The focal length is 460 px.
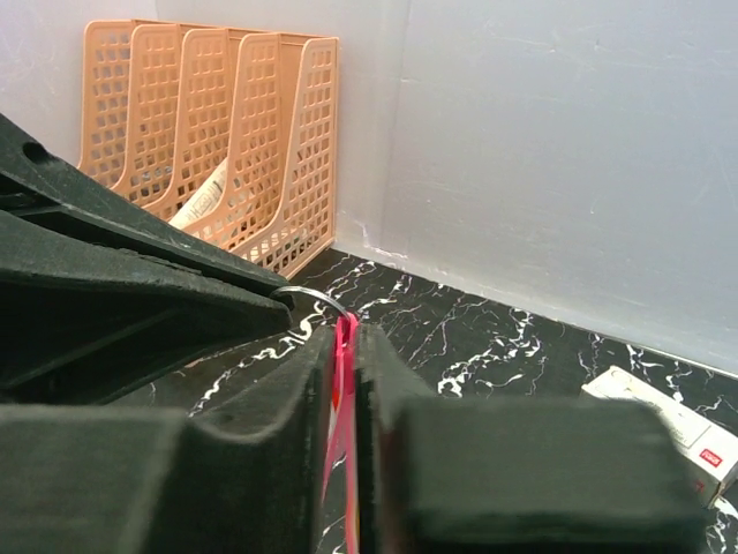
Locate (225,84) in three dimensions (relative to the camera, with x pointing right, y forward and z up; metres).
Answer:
(-0.199, 0.620, 0.270)

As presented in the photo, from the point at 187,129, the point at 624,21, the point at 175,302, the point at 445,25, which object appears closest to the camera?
the point at 175,302

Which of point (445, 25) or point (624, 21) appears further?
point (445, 25)

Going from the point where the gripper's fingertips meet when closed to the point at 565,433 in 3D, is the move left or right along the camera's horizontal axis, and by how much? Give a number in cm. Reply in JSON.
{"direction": "right", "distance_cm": 2.2}

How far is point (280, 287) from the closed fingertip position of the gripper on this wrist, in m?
0.026

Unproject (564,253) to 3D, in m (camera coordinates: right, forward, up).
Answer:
(0.229, 0.533, 0.033)

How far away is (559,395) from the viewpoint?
1.413 feet

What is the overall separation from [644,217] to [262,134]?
1.524ft

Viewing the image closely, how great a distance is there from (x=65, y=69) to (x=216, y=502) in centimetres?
73.6

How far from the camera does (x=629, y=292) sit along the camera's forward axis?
51.4 cm

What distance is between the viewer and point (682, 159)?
443 millimetres

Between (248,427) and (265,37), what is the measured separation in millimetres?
590

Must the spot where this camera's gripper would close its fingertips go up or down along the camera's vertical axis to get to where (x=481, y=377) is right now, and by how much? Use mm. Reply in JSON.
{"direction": "down", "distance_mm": 78}

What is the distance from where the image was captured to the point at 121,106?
651mm

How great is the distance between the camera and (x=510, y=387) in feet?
1.431

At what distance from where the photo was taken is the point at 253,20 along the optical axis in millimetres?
616

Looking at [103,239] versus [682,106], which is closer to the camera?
[103,239]

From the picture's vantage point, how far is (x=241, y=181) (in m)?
0.576

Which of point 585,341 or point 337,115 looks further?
point 337,115

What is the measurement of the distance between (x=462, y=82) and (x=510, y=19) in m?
0.078

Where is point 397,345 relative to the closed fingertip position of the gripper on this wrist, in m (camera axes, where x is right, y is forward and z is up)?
(0.037, 0.334, -0.051)

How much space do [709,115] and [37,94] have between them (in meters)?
0.765

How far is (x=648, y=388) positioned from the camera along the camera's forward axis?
39.5 cm

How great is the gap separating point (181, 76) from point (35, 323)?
1.683ft

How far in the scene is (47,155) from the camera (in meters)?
0.121

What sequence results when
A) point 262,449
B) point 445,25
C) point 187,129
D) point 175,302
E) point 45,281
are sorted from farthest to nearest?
point 187,129 > point 445,25 > point 175,302 > point 45,281 > point 262,449

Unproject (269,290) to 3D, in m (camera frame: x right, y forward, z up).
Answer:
(-0.033, 0.148, -0.003)
